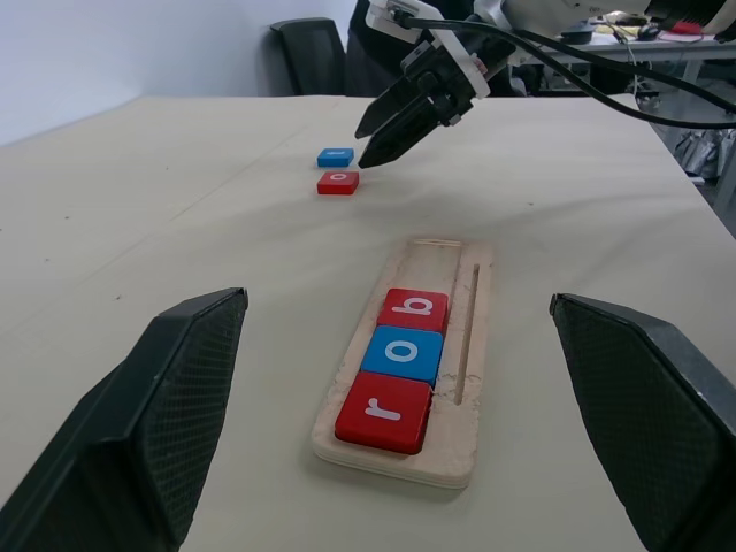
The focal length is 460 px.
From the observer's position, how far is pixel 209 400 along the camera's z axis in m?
0.08

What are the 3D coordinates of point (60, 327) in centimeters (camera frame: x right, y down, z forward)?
(-16.6, 2.6, 24.3)

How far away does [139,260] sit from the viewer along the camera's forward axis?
30.3 centimetres

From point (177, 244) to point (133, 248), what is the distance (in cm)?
3.1

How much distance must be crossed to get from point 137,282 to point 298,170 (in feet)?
0.65

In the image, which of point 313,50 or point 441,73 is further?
point 313,50

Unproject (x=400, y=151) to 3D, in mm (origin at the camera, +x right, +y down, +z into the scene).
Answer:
(27, -104, 367)

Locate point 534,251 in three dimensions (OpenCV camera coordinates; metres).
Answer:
(0.103, -0.017, 0.280)

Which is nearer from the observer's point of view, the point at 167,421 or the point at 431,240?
the point at 167,421

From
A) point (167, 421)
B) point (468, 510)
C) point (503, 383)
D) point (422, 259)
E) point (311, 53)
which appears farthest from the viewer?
point (311, 53)

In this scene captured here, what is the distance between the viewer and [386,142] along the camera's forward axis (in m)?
0.36

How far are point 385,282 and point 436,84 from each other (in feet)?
0.54

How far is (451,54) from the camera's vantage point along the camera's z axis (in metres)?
0.31

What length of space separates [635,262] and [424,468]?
19.4 cm

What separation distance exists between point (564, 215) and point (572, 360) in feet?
0.82

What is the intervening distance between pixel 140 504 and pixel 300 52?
1442mm

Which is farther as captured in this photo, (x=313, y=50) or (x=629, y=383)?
(x=313, y=50)

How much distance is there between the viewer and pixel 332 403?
0.572 ft

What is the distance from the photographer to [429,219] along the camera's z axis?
1.053 ft

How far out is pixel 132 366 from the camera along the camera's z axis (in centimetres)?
6.5

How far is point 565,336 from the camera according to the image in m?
0.10

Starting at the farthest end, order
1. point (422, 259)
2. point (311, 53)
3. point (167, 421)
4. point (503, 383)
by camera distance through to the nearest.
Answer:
point (311, 53) > point (422, 259) > point (503, 383) > point (167, 421)

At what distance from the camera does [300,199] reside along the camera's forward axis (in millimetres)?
367
